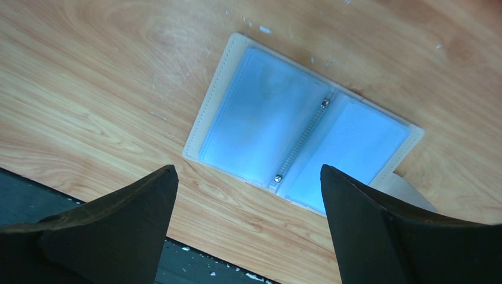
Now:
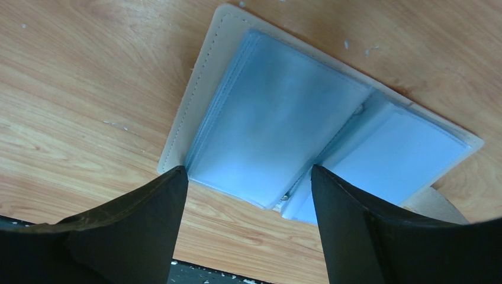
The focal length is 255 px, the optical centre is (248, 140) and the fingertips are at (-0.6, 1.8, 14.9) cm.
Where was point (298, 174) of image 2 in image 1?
[286, 158]
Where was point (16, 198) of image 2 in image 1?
[76, 176]
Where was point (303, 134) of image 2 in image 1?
[286, 122]
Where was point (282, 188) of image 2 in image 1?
[273, 168]
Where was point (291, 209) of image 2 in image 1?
[283, 190]
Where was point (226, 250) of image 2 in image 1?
[232, 237]
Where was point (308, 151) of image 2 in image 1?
[291, 138]
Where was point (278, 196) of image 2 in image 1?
[271, 176]
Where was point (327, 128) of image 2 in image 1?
[304, 116]
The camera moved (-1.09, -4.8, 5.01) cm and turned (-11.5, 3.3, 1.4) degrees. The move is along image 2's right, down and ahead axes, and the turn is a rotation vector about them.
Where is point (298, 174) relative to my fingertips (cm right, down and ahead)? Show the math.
Same point in image 1: (286, 158)
Lens distortion: small
Without the rotation = (286, 158) rotated by (11.5, -3.3, -1.4) degrees = (271, 106)
Shift in y = 106 - 174 = -68 px
Pixels from centre = 106 - 140 = -34 px
Depth = (focal length * move down - pixels from centre * move ahead) / shift = (255 * (-4.8) - (-34) * 5.01) / (-68) = (-1224 - (-170.34)) / (-68) = -1053.66 / (-68) = 15.5 cm
Right of the camera = (x - centre x) * depth / focal length = (298 - 248) * 15.5 / 255 = 3.0 cm
Down from the camera = (y - centre y) * depth / focal length = (174 - 140) * 15.5 / 255 = 2.1 cm
Offset = (right, down, depth) - fingertips = (3.0, 2.1, 15.5) - (-0.6, 1.8, 14.9) = (3.6, 0.3, 0.6) cm
Between the fingers? maybe
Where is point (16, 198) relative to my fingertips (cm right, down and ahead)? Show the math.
Same point in image 1: (76, 176)
Lens distortion: small
Without the rotation = (76, 176) rotated by (11.5, -3.3, -1.4) degrees = (56, 129)
Shift in y = 129 - 198 = -69 px
Pixels from centre = 129 - 140 = -11 px
Depth = (focal length * move down - pixels from centre * move ahead) / shift = (255 * (-4.8) - (-11) * 5.01) / (-69) = (-1224 - (-55.11)) / (-69) = -1168.89 / (-69) = 16.9 cm
Right of the camera ~ -15.6 cm
Down from the camera ~ 3.9 cm
Offset = (right, down, depth) - fingertips = (-15.6, 3.9, 16.9) - (-0.6, 1.8, 14.9) = (-15.0, 2.1, 2.0) cm
Between the fingers? no
